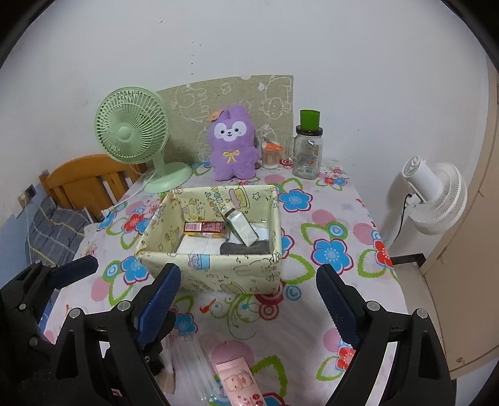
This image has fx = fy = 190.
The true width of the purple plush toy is 4.8 inches.
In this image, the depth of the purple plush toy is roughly 19.3 inches.
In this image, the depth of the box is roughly 9.0 inches.
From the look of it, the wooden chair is 27.2 inches from the camera.
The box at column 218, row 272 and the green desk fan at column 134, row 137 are 14.8 inches apart.
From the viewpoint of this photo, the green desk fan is 14.8 inches away.
